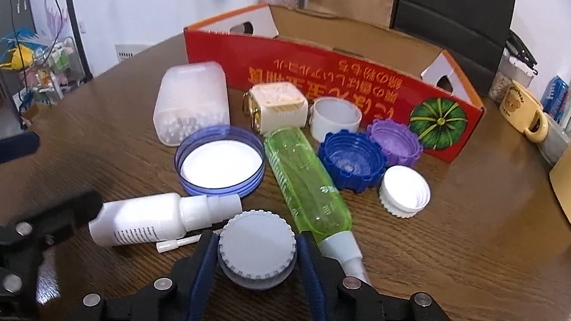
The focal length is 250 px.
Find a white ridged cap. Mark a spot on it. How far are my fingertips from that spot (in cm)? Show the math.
Where the fingertips would meet: at (259, 240), depth ≈ 12.9 cm
White ridged cap: at (257, 244), depth ≈ 11.2 cm
Forward = object depth - fingertip depth = 11.2 - 12.9 = -1.7 cm
Right of the fingertips ≈ -0.1 cm
Down from the fingertips ≈ -0.3 cm
Straight-line distance = √(forward² + right² + down²) = √((-1.7)² + (-0.1)² + (-0.3)²) = 1.7 cm
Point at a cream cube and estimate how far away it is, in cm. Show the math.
Position in the image: (279, 107)
Opposite edges: (250, 112), (306, 100)
Size in the image = √((306 - 250)² + (112 - 100)²) = 57 px
Physical size ≈ 4.8 cm
Distance from the camera = focal length · physical size / size in the image = 250 · 4.8 / 57 = 21.1 cm
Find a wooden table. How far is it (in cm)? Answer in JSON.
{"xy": [442, 282], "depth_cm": 12.0}
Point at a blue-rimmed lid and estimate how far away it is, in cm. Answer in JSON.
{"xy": [220, 165], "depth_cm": 18.4}
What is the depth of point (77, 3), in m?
0.875
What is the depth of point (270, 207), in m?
0.165
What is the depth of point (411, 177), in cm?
16.1
